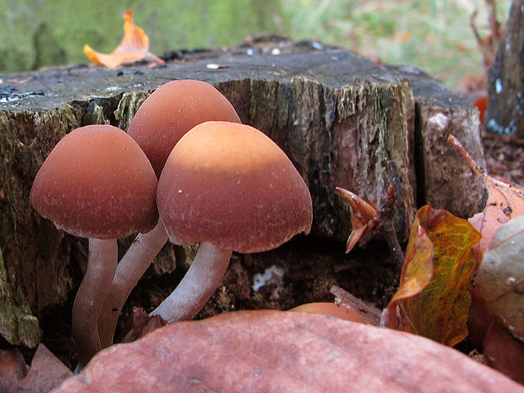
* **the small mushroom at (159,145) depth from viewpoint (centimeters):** 20.2
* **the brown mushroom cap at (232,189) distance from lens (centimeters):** 17.8
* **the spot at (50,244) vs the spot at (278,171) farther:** spot at (50,244)
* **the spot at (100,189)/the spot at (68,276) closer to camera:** spot at (100,189)
